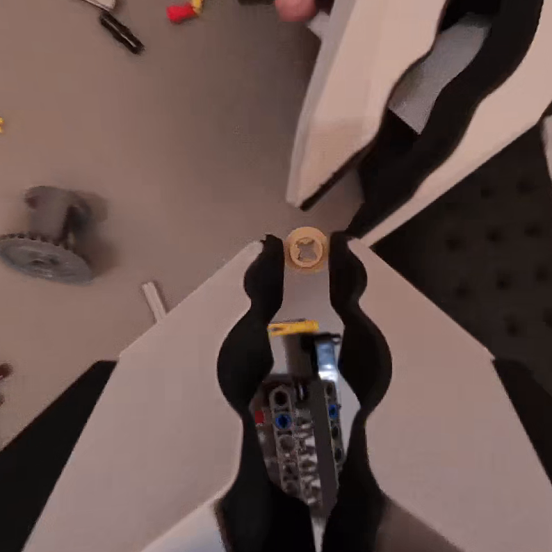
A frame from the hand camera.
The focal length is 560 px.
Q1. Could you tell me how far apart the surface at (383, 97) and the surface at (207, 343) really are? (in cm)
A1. It comes to 7.5 centimetres.

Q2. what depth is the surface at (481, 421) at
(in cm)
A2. Approximately 8.1 centimetres.

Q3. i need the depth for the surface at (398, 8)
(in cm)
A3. That's 12.9 centimetres.

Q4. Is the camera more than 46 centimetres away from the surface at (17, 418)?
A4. no

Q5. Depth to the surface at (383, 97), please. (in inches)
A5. About 5.3 inches.

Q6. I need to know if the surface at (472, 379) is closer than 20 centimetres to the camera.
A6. yes

